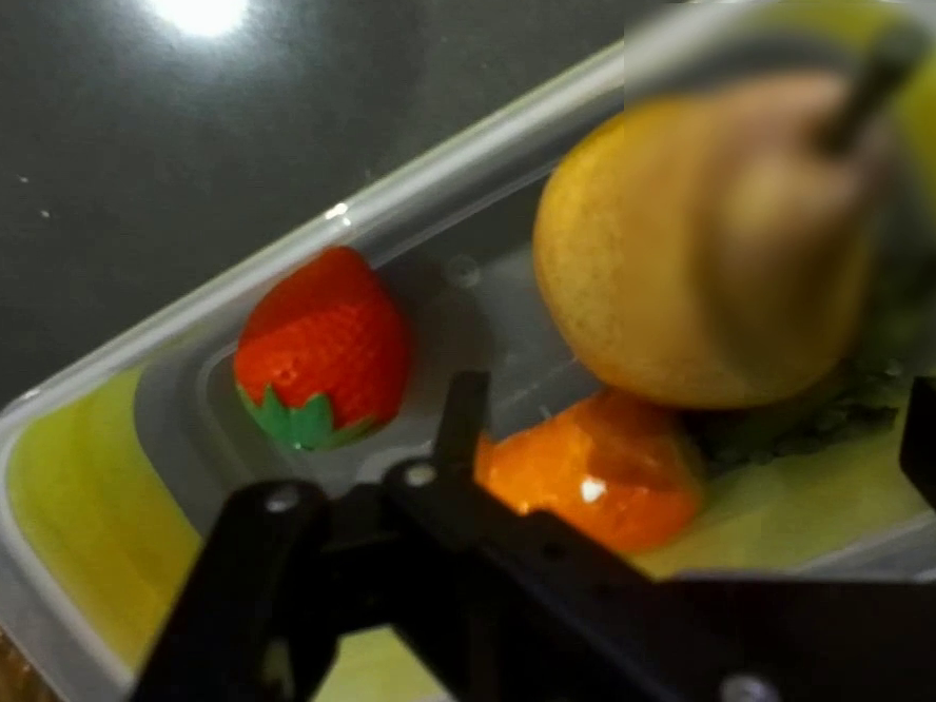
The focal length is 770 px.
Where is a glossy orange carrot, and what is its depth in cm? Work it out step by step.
Pixel: (606, 459)
Endpoints: (520, 431), (702, 506)
Span in pixels = √((702 - 520)² + (506 - 431)²) = 197 px
True span ≈ 4.8 cm
Depth = focal length · true span / span in pixels = 770 · 4.8 / 197 = 18.8 cm
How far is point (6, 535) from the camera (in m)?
0.181
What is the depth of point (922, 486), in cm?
15.5
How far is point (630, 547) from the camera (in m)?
0.180
